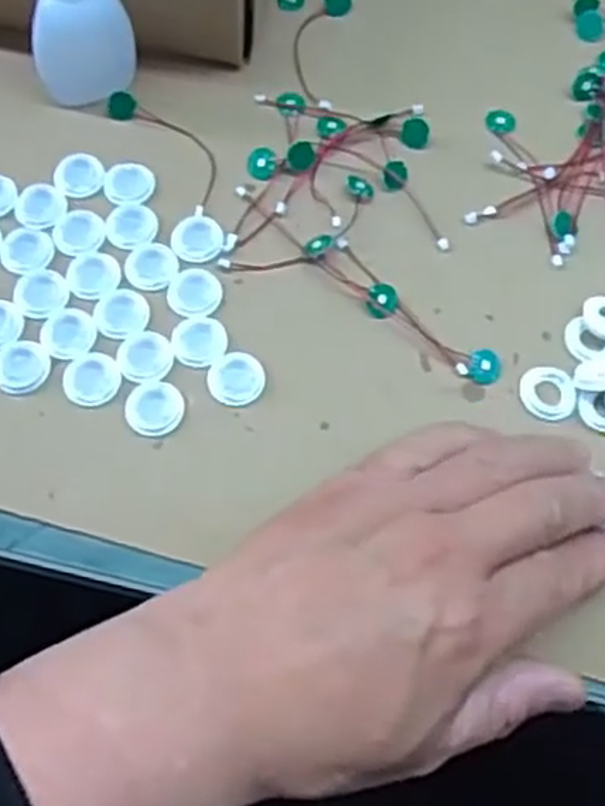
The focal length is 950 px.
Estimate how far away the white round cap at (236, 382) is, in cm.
39.1
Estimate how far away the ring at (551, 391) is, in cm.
39.4
